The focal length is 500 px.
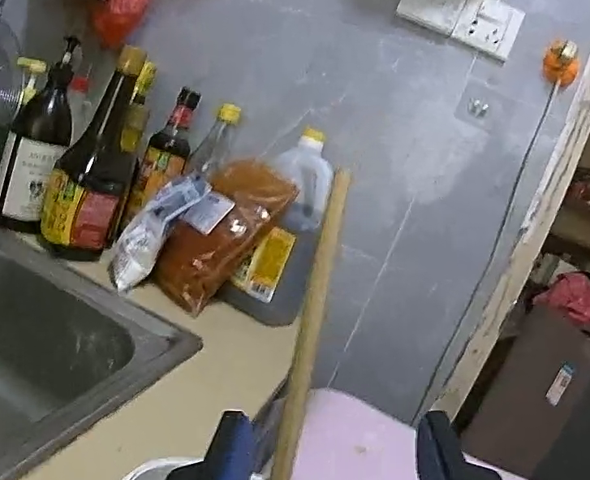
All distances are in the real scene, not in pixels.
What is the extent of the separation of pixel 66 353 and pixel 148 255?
0.15 m

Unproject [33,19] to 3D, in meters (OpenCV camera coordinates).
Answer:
(-0.382, -0.329, 0.605)

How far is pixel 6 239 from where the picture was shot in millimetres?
558

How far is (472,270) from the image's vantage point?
67.8cm

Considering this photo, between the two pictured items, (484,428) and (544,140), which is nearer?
(544,140)

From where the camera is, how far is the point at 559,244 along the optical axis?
1.81 metres

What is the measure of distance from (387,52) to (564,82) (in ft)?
0.85

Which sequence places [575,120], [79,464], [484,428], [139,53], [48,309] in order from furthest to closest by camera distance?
[484,428]
[575,120]
[139,53]
[48,309]
[79,464]

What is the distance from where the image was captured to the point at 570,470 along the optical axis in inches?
38.63

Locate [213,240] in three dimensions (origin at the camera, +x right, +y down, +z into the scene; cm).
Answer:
(-9.9, -0.1, 59.8)

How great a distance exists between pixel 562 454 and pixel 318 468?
932mm

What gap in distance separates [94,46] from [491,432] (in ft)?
4.61

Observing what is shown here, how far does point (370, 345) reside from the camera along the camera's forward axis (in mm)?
715

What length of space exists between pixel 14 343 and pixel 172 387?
0.25 m

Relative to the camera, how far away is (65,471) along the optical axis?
0.841 ft

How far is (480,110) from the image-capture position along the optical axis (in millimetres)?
655

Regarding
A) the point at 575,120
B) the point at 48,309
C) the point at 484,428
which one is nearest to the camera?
the point at 48,309

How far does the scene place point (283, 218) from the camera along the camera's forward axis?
0.63 meters

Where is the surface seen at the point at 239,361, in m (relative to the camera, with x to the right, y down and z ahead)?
(-0.059, 0.126, 0.510)

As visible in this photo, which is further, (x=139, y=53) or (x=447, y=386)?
(x=447, y=386)

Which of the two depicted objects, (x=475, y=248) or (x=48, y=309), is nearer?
(x=48, y=309)

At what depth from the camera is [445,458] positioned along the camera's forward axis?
0.312ft

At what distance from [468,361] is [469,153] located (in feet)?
0.99
